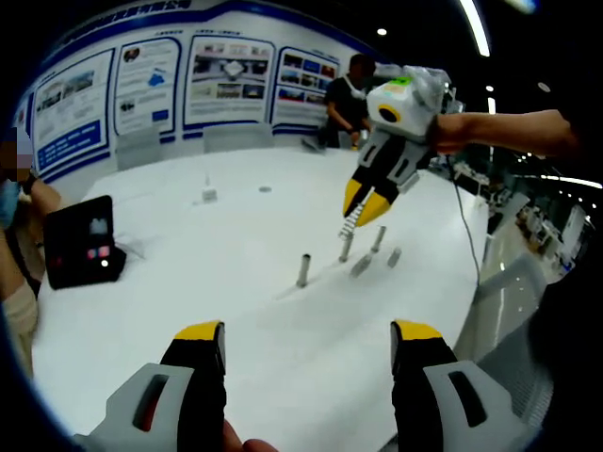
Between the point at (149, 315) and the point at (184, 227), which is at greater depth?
point at (184, 227)
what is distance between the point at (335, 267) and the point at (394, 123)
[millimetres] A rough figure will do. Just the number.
248
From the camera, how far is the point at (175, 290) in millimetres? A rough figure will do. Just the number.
246
